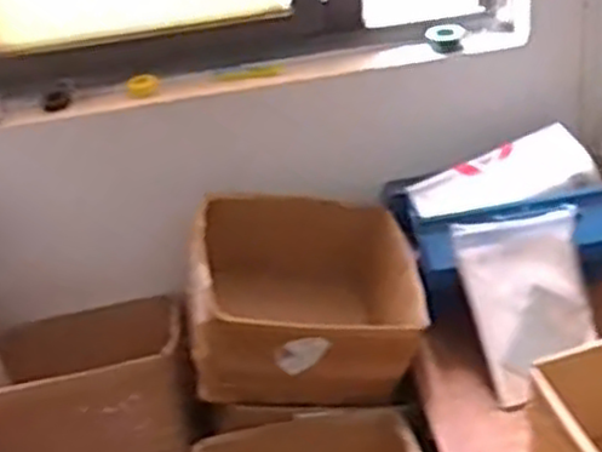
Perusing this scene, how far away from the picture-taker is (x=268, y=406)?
4.218 feet

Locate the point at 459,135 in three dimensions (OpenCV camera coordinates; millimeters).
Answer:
(290, -163, 1573)

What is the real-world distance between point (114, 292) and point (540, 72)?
86.3 centimetres

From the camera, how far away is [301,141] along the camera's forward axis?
1.580m

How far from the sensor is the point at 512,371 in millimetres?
1265

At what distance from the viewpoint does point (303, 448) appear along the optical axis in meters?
1.312

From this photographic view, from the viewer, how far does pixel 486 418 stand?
1.224m

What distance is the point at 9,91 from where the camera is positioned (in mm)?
1460

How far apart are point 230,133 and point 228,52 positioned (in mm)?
139

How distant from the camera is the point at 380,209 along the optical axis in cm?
148.0

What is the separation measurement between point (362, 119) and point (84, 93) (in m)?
0.476

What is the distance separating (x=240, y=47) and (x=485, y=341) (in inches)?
25.77

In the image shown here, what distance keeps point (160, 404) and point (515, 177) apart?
67.4 cm

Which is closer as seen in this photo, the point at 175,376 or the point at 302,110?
the point at 175,376

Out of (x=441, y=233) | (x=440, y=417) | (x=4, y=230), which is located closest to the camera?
(x=440, y=417)

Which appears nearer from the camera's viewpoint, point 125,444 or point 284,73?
point 125,444

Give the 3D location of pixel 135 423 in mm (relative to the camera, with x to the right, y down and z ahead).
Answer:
(-255, 306, 1340)

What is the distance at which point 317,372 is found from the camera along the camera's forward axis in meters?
1.266

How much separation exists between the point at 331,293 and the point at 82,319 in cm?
42.9

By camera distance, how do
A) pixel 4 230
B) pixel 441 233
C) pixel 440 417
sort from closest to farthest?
pixel 440 417 → pixel 441 233 → pixel 4 230

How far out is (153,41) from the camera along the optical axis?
148.7 centimetres

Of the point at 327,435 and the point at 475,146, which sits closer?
the point at 327,435

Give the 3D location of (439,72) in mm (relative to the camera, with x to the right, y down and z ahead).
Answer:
(242, -266, 1518)
